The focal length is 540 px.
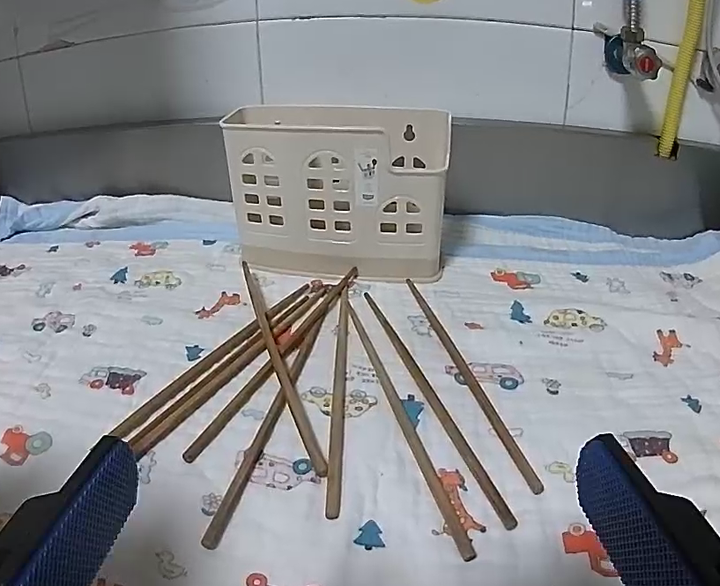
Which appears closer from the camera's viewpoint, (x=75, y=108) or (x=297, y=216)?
(x=297, y=216)

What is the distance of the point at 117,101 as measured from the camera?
1.889 feet

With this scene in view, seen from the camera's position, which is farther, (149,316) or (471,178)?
(471,178)

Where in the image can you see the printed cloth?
(663, 324)

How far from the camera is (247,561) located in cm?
26.1

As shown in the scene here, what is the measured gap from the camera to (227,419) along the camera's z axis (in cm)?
34.9

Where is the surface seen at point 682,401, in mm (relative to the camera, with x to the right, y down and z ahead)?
(239, 80, 346)

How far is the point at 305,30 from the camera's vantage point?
0.52 m

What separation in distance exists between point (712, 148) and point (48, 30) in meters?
0.80

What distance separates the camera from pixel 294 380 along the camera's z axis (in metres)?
0.38

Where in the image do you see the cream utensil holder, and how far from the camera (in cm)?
(337, 187), 45.0 cm

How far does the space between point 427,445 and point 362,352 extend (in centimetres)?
10.1

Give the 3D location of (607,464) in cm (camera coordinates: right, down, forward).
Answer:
(5.0, 3.5, 9.8)

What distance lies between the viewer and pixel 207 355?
0.41 meters

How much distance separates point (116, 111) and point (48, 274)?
21.6cm

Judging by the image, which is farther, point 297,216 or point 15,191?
point 15,191

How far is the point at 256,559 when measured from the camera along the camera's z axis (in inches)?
10.33

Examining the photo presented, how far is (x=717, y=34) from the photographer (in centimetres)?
44.5

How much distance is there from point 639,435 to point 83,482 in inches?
13.51
